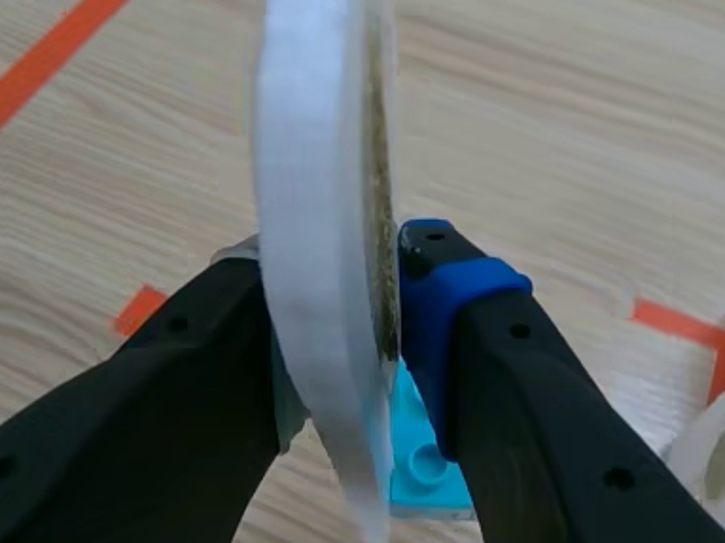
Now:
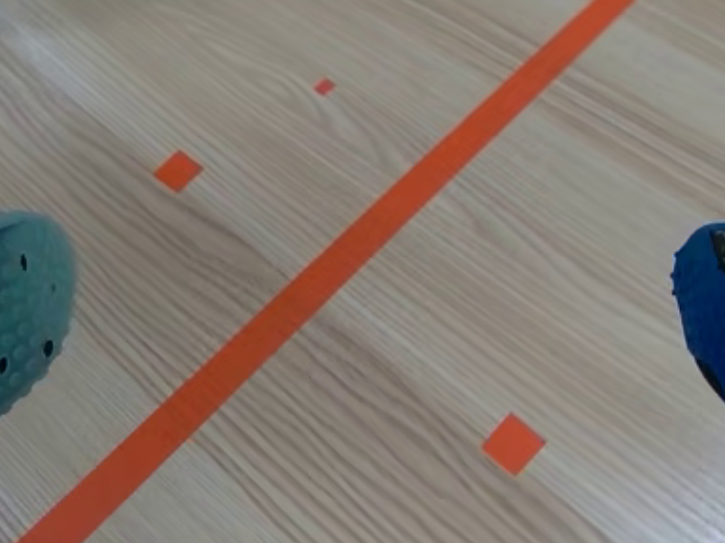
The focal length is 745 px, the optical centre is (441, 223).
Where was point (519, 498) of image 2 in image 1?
hidden
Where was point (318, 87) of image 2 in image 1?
out of view
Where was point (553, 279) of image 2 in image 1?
[184, 142]
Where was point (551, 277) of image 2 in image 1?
[181, 141]
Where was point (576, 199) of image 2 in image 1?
[204, 62]
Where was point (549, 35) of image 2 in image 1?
out of view
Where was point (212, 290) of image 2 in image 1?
out of view
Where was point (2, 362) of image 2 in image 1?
on the gripper
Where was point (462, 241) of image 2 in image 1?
[75, 127]
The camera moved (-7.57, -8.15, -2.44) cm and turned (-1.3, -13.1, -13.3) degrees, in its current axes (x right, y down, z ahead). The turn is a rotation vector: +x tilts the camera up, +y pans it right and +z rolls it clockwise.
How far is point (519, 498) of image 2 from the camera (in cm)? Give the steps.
Same point in image 1: hidden, so can't triangulate
Depth by eye ≈ 29.3 cm
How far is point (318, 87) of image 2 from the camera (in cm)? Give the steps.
Same point in image 1: out of view, so can't triangulate
Depth by eye ≈ 40.8 cm
